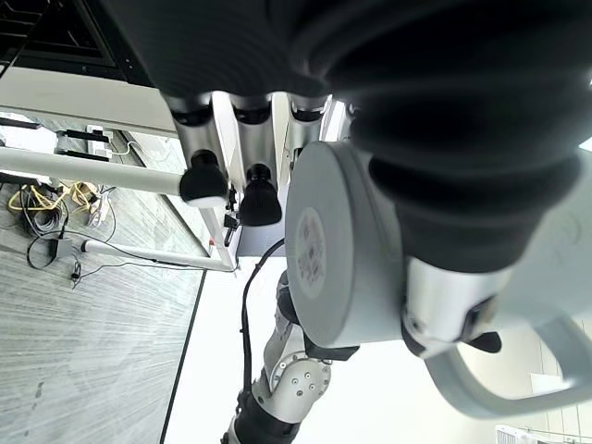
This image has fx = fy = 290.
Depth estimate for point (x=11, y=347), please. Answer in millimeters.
952 mm
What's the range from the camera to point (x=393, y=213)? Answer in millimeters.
73 mm
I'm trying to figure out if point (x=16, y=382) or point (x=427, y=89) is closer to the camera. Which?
Point (x=427, y=89)
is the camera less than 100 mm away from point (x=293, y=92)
Yes
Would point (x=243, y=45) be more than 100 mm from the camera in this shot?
No
